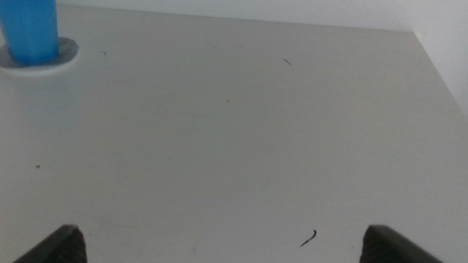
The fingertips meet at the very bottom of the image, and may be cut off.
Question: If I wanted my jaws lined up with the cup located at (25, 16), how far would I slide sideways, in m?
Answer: Left by 0.18 meters.

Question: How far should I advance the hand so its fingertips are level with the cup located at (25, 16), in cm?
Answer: 36 centimeters.

